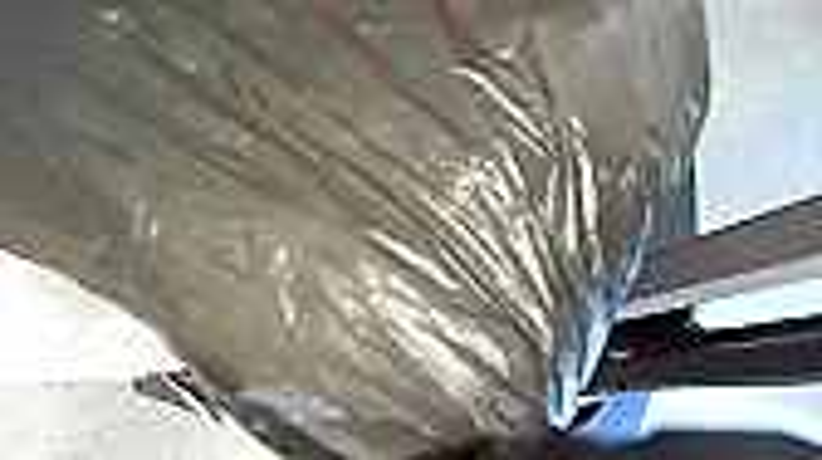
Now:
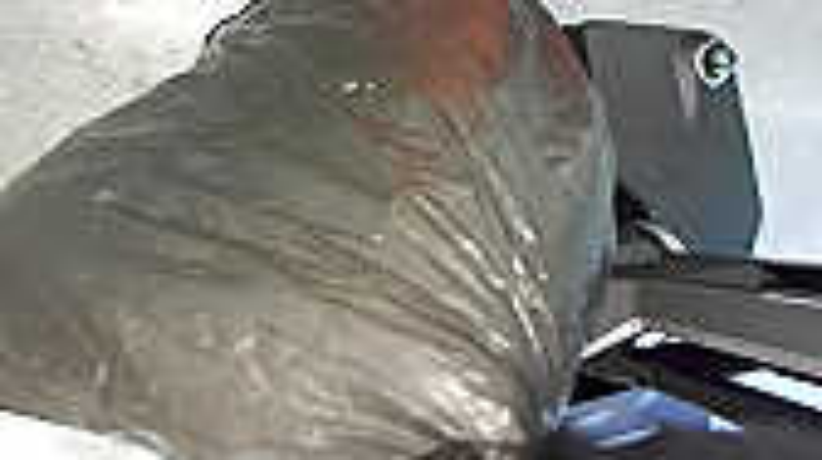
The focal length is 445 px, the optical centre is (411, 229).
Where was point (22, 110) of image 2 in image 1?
out of view
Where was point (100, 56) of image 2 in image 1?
out of view
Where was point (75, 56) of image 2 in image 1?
out of view
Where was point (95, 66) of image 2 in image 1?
out of view
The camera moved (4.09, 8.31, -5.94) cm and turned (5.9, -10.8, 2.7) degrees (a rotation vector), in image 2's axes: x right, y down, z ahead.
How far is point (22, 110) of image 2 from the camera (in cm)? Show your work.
Match in image 1: out of view, so can't triangulate
Depth ~ 60.4 cm
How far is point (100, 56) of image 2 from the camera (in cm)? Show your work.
Match in image 1: out of view, so can't triangulate
Depth ~ 63.2 cm
